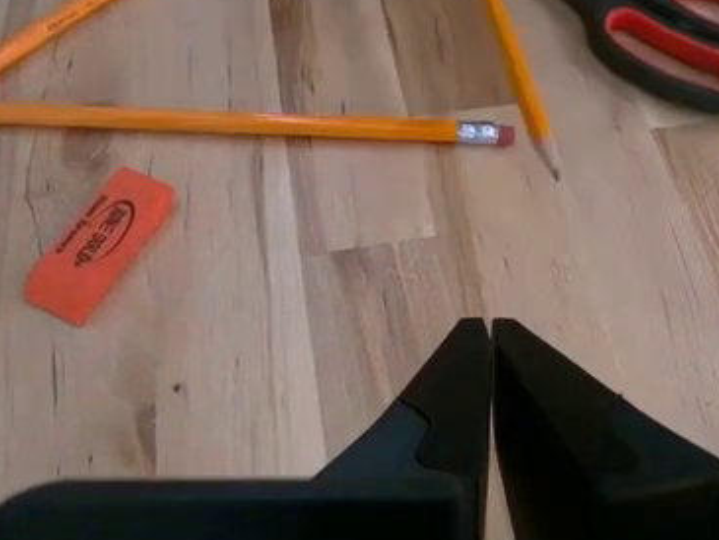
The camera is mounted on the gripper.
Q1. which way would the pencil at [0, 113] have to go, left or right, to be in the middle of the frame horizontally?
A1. Right

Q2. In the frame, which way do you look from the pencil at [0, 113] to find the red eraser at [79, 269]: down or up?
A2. Down

